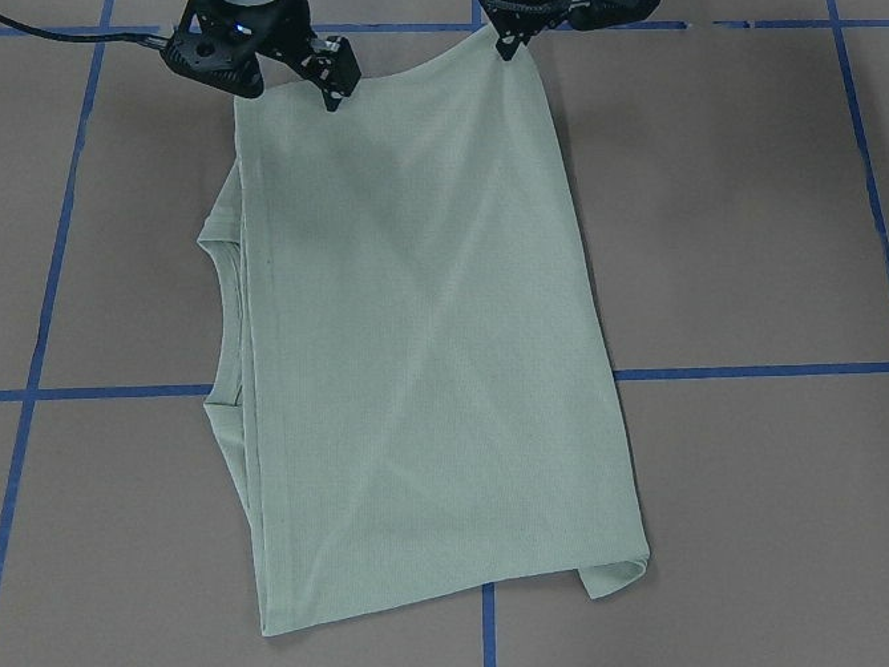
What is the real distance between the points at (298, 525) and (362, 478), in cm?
6.4
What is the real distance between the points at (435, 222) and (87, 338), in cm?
33.5
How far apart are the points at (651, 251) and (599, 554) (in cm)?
29.6
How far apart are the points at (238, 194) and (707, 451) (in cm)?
51.1
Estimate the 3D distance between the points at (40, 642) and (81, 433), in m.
0.169
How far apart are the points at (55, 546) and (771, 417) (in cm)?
62.2
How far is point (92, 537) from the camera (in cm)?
76.2
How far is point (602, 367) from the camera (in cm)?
82.6
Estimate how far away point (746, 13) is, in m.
1.026
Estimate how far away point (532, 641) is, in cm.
74.7
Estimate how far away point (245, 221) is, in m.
0.872
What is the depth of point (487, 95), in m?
0.913
